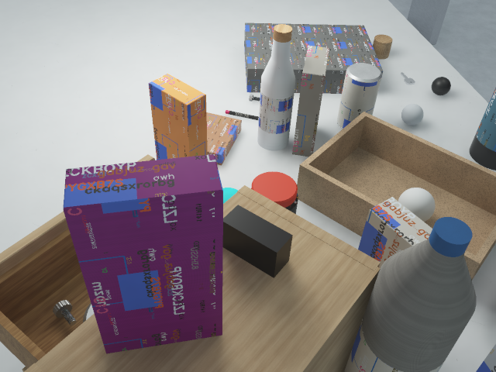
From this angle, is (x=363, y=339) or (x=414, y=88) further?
(x=414, y=88)

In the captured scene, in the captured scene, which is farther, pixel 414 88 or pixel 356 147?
pixel 414 88

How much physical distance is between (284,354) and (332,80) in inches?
30.28

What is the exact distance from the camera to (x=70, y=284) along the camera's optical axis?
0.597 meters

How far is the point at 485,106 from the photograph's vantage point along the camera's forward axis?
1107 mm

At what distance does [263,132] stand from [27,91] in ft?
1.694

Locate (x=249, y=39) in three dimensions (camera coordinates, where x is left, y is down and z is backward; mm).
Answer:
(-3, -330, -1162)

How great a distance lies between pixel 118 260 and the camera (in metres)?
0.353

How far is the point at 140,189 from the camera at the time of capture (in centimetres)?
32.5

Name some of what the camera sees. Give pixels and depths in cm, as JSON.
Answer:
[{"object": "can", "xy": [359, 92], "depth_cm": 95.4}]

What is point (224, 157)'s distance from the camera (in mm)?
940

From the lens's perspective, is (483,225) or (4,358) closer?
(4,358)

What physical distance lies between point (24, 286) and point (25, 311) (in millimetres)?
38

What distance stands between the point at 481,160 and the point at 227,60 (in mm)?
592

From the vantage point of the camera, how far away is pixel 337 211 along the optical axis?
2.727ft

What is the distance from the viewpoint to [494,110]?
2.951 feet

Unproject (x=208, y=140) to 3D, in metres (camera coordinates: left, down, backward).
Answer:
(0.072, -0.083, -0.946)

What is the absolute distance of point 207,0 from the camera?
1.436 m
